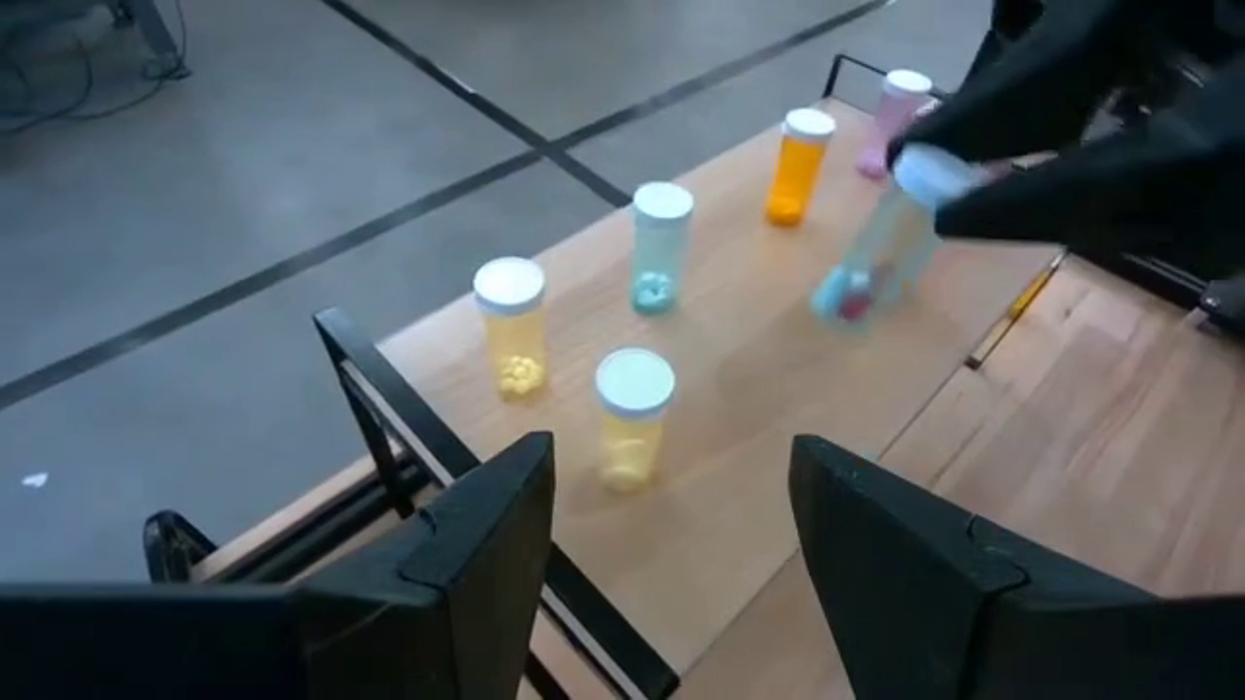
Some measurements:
Query: Which of the orange medicine bottle seen at (806, 125) and the white cap seen at (633, 370) is at the greater distance from the camera? Answer in JSON.
Result: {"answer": "orange medicine bottle"}
Query: Quick one: is the white cap seen at (633, 370) under 5.3 cm wide? Answer in JSON.
Result: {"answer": true}
Query: How distant is the orange medicine bottle seen at (806, 125) from the pink bottle seen at (905, 86)? Use cm. Answer in JSON.
Result: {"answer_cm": 9.1}
Query: How far back from the lens is the pink bottle seen at (905, 86)? Use cm. Answer in JSON.
Result: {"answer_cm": 37.2}
